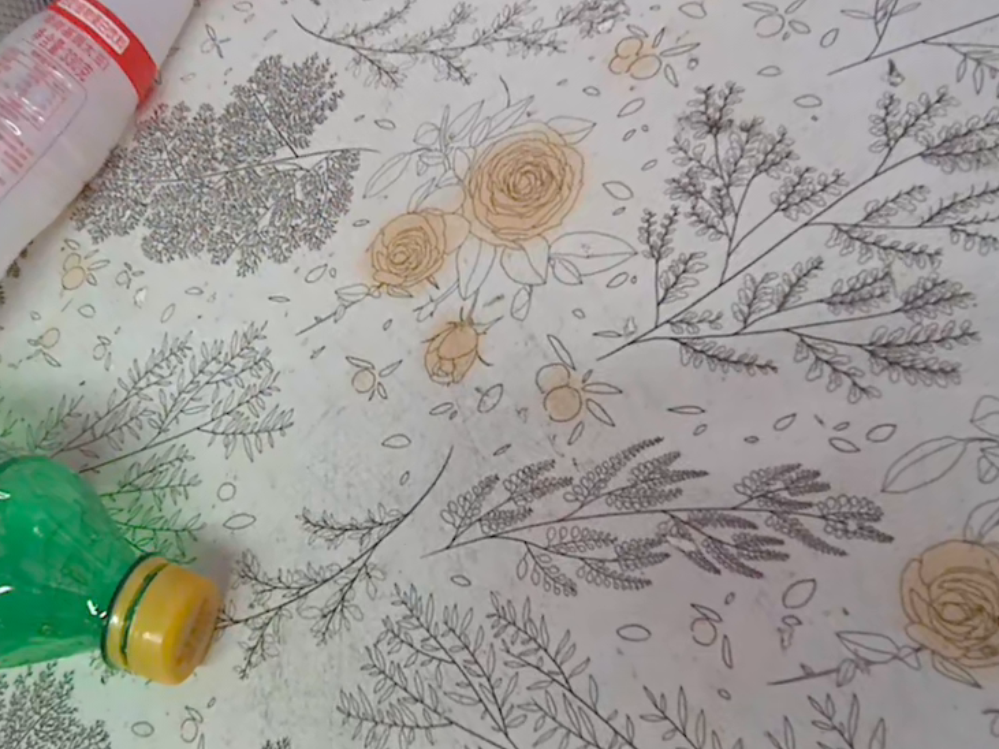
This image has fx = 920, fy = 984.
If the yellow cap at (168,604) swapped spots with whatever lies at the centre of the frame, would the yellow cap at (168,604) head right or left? Right.
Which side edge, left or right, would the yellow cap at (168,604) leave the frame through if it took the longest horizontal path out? Right.
